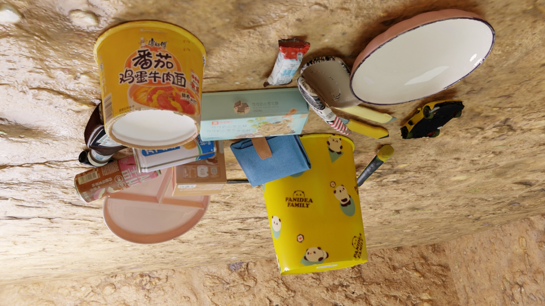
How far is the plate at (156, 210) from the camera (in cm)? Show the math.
Opposite edges: (118, 237), (208, 195)
Real size ≈ 21.6 cm
Size in pixels = √((208 - 118)² + (237 - 195)²) = 99 px
Focal length ≈ 390 px
Depth = focal length × real size / size in pixels = 390 × 21.6 / 99 = 85.1 cm
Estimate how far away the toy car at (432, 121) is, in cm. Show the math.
Opposite edges: (407, 139), (453, 99)
Real size ≈ 11.6 cm
Size in pixels = √((453 - 407)² + (139 - 99)²) = 61 px
Depth = focal length × real size / size in pixels = 390 × 11.6 / 61 = 74.2 cm
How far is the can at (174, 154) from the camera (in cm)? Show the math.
Opposite edges: (135, 161), (215, 145)
Real size ≈ 14.2 cm
Size in pixels = √((215 - 135)² + (161 - 145)²) = 82 px
Depth = focal length × real size / size in pixels = 390 × 14.2 / 82 = 67.5 cm
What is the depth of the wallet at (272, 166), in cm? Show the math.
Opposite edges: (240, 165), (303, 146)
Real size ≈ 12.7 cm
Size in pixels = √((303 - 240)² + (165 - 146)²) = 66 px
Depth = focal length × real size / size in pixels = 390 × 12.7 / 66 = 75.0 cm
